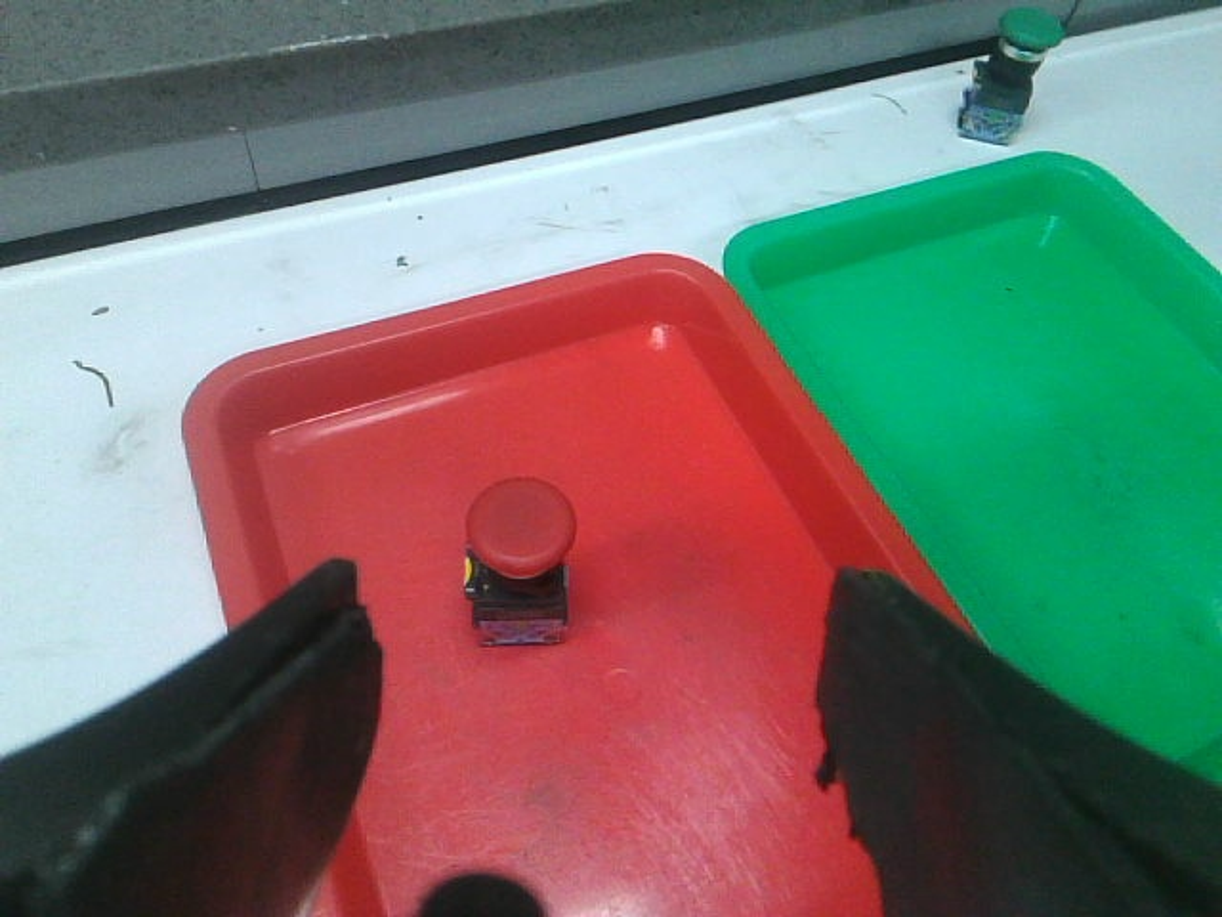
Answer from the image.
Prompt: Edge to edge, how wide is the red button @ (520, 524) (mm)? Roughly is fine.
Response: Just about 37 mm.

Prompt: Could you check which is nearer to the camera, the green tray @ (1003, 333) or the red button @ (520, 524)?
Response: Closer: the red button

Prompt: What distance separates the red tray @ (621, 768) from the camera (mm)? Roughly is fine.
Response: That's 352 mm.

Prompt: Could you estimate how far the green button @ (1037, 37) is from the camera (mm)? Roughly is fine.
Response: Its depth is about 562 mm.

